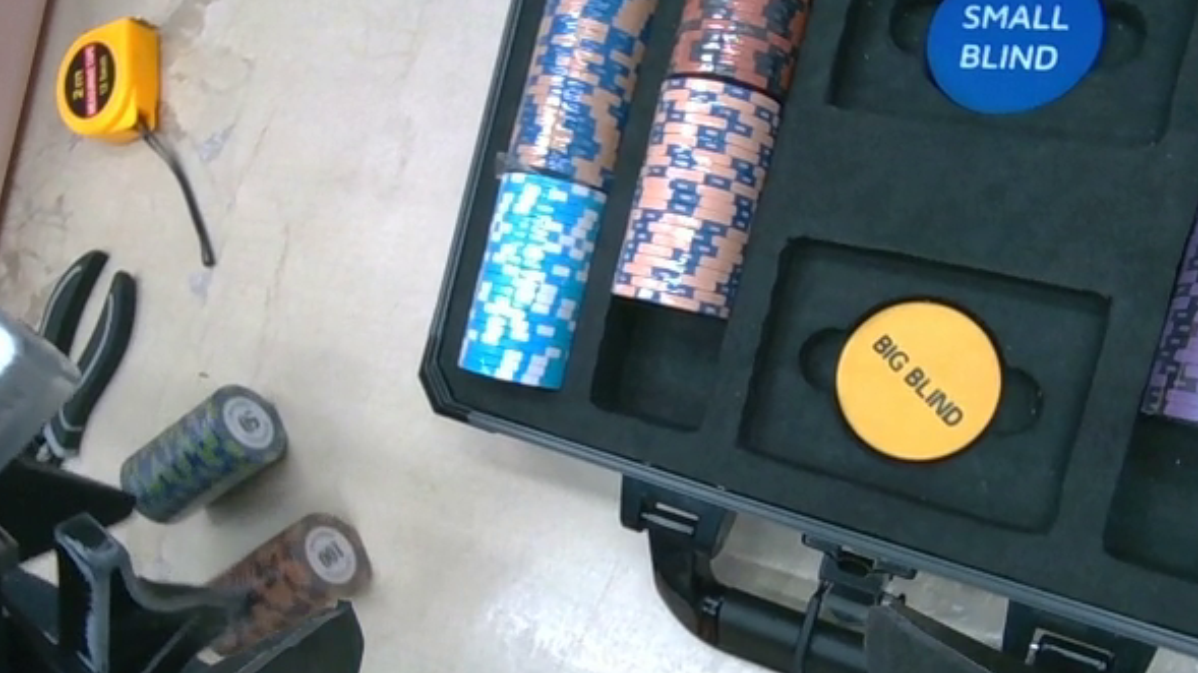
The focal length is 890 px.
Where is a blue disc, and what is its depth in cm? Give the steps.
Location: (1020, 25)
Edge pixels: (928, 35), (1103, 35)
Span in the image = 1103 - 928 = 175 px
True span: about 4.8 cm
Depth = focal length * true span / span in the image = 890 * 4.8 / 175 = 24.4 cm
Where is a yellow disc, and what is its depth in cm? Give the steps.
Location: (918, 364)
Edge pixels: (836, 381), (1001, 381)
Span in the image = 1001 - 836 = 165 px
True span: about 4.8 cm
Depth = focal length * true span / span in the image = 890 * 4.8 / 165 = 25.9 cm
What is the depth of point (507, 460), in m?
0.367
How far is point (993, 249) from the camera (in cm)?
24.4
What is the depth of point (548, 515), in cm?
35.8
